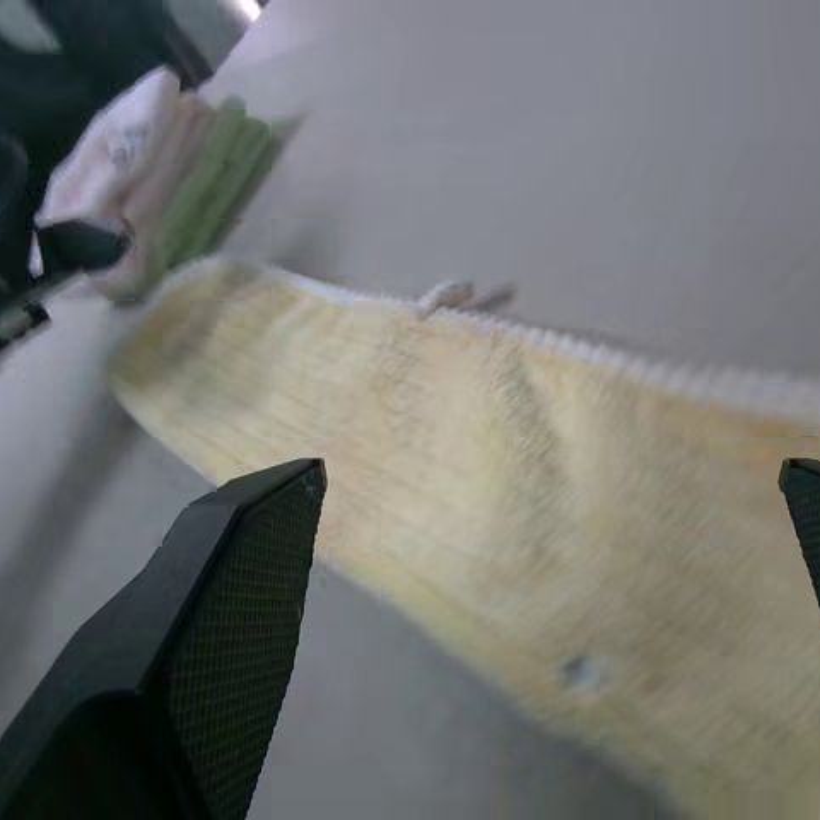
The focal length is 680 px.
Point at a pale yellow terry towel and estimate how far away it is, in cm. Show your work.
Pixel: (561, 503)
Edges: (520, 702), (594, 349)
Span in the image = √((594 − 520)² + (702 − 349)²) = 361 px
Physical span ≈ 11.8 cm
Distance = focal length × physical span ÷ span in the image = 680 × 11.8 ÷ 361 = 22.2 cm
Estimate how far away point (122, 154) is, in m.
0.467
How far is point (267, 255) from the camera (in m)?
0.403
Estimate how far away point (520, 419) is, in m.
0.236
